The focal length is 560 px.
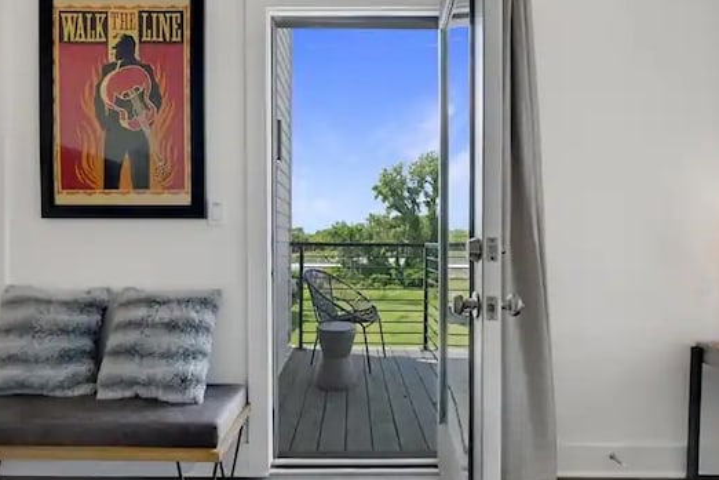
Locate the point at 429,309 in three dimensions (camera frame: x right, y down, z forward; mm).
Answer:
(552, 553, 4433)

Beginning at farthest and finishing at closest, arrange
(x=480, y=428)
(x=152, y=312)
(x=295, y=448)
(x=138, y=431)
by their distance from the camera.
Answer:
1. (x=295, y=448)
2. (x=152, y=312)
3. (x=138, y=431)
4. (x=480, y=428)

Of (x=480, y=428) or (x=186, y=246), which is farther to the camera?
(x=186, y=246)

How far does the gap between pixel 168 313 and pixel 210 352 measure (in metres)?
0.24

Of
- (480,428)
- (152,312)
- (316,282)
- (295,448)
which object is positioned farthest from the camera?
(316,282)

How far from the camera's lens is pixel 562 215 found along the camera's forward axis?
8.50 feet

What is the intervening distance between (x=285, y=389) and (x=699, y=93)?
2.95 metres

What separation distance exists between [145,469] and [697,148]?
2926 mm

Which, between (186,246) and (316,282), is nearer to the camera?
(186,246)

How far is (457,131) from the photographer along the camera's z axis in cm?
213

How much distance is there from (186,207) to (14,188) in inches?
31.2

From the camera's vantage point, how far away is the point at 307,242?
450cm

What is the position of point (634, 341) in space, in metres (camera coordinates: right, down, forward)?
(1.28, 0.47, 2.59)

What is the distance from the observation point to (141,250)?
2558 mm

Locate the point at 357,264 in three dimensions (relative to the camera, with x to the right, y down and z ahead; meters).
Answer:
(-0.02, 0.20, 4.52)

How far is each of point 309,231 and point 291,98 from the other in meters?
1.12

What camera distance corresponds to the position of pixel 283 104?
4499 millimetres

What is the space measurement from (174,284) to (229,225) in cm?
37

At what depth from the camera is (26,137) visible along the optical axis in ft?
8.36

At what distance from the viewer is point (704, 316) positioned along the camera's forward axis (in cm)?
258

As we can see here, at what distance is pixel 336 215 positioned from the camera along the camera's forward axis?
4.48 m

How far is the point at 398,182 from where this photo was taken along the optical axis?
434 centimetres
